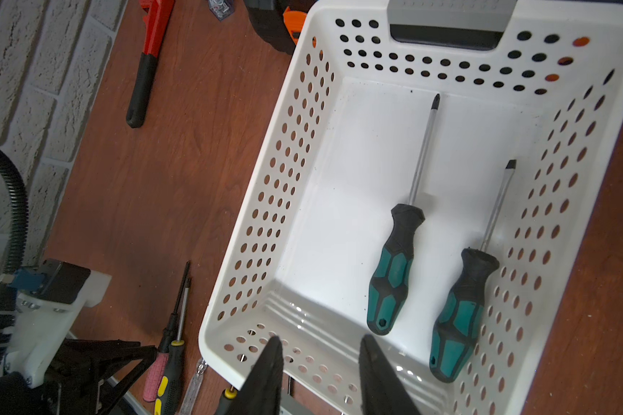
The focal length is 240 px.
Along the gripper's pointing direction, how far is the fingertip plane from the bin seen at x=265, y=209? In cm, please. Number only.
13.8
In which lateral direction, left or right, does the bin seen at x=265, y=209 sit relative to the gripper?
left
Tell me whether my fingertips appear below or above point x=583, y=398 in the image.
above
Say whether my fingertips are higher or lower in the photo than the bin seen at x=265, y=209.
lower
